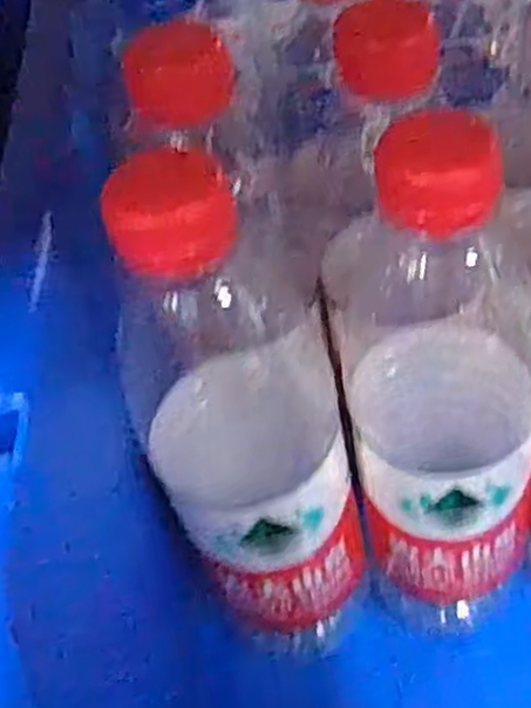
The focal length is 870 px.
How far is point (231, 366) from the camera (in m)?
0.257
